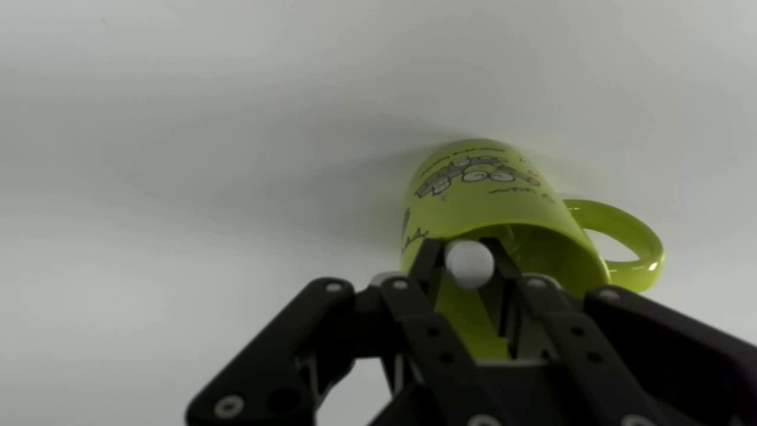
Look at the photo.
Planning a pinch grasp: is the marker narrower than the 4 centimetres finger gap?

Yes

